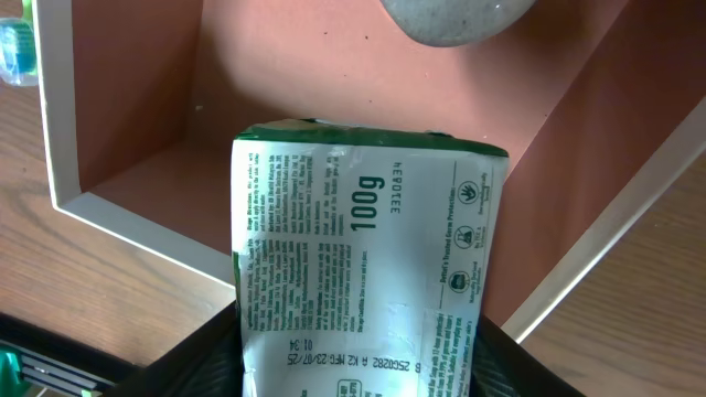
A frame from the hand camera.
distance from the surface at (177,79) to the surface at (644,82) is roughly 8.0in
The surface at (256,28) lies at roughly 7.3in from the camera.
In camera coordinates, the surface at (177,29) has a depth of 6.8in.
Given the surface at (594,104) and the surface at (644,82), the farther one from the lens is the surface at (594,104).
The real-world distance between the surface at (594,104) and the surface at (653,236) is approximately 4.2in.
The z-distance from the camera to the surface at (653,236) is 7.9in.
